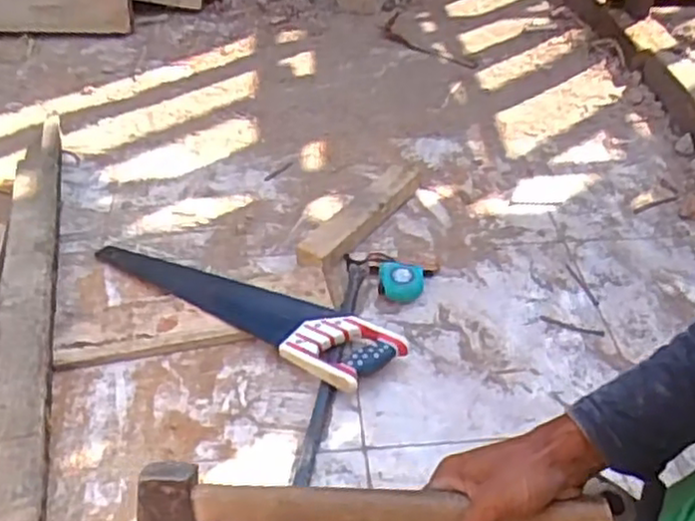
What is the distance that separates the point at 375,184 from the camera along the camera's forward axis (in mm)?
1333

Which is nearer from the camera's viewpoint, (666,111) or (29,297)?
(29,297)

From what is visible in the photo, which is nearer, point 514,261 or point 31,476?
point 31,476

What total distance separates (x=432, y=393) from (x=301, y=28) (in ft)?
4.052

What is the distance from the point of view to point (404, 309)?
1124 mm

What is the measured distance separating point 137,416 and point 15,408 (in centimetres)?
15.0

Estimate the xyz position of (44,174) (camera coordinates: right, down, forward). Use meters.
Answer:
(-0.549, -0.155, 1.303)

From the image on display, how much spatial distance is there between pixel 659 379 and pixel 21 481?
70.2cm

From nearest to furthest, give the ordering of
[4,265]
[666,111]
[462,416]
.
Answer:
[462,416] < [4,265] < [666,111]

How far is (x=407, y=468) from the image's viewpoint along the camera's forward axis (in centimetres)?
90.9

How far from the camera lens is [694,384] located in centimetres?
47.9

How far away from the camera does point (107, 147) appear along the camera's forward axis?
1.503 metres

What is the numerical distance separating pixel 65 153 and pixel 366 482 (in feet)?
3.103

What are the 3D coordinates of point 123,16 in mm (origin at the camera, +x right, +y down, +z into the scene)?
(-600, -653, 1936)

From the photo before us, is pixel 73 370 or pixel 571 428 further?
pixel 73 370

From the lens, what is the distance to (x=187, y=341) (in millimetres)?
1041

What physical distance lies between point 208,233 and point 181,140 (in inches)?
11.91

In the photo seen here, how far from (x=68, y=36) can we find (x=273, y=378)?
4.232 feet

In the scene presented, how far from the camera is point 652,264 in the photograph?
1.218m

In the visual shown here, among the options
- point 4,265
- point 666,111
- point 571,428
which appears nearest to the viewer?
point 571,428

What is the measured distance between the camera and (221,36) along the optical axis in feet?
6.107

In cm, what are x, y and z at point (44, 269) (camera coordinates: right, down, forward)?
(-46.7, 1.4, 110.3)

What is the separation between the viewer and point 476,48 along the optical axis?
6.012ft
